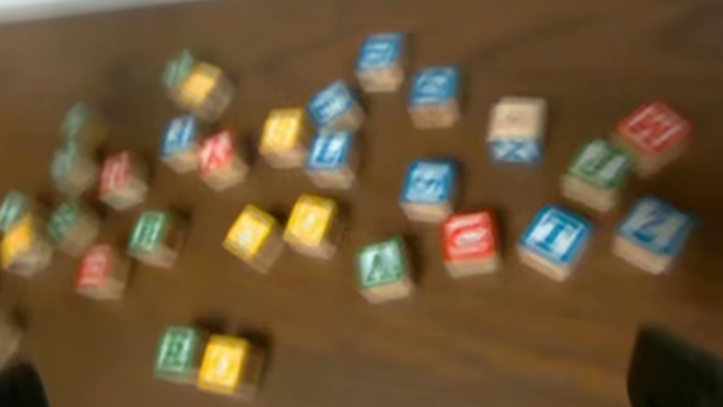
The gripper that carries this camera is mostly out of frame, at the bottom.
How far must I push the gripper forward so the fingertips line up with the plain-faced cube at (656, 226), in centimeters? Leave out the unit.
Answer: 21.7
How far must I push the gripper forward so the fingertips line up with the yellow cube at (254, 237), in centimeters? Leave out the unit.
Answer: 30.0
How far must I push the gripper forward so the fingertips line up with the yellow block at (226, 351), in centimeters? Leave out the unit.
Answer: 23.9
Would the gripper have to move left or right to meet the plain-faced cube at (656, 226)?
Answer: right
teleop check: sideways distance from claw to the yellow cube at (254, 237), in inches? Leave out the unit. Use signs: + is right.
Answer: -1.9
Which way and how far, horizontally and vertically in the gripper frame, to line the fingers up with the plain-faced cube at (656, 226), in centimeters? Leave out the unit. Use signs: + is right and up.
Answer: 19.2, -9.0
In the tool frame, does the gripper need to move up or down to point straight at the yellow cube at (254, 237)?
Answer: down
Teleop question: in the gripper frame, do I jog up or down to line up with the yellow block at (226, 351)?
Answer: down
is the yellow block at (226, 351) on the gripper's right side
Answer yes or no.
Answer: no
